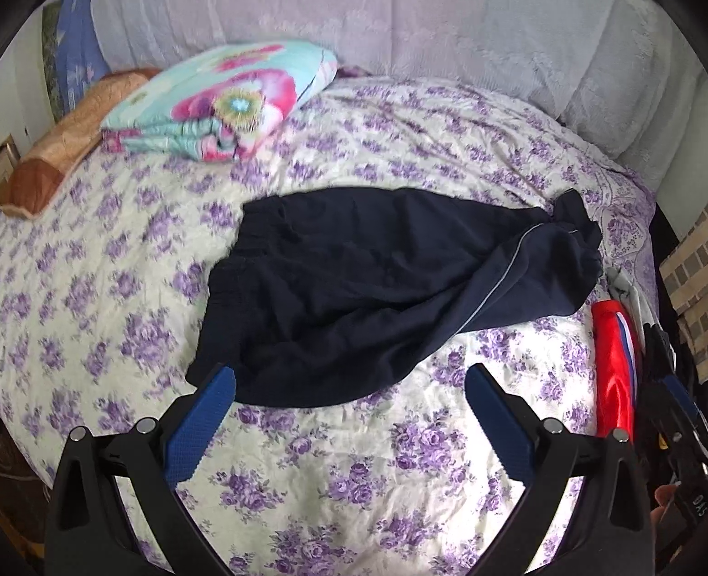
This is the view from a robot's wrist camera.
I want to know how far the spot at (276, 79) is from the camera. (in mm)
400 millimeters.
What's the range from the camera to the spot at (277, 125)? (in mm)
439 millimeters.
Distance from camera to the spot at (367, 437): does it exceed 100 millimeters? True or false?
True.
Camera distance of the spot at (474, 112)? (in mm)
490 millimeters.
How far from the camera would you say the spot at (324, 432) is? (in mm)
237 millimeters.
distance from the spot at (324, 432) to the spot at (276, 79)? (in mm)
556 millimeters.
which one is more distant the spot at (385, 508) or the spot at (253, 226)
The spot at (253, 226).
